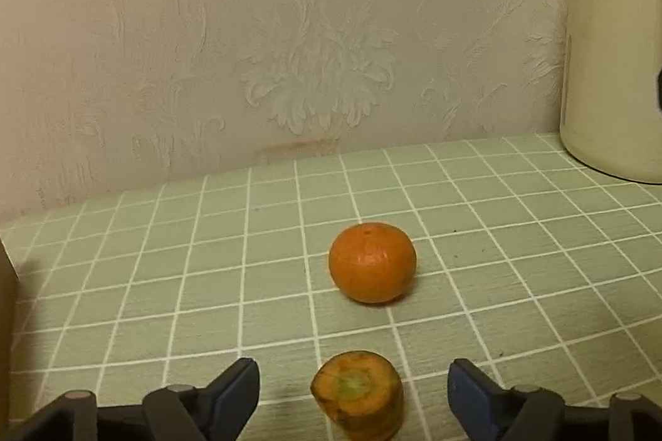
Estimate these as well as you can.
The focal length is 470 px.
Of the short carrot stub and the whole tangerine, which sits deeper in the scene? The whole tangerine.
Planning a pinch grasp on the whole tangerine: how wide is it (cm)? About 4.3 cm.
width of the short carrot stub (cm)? About 3.8 cm.
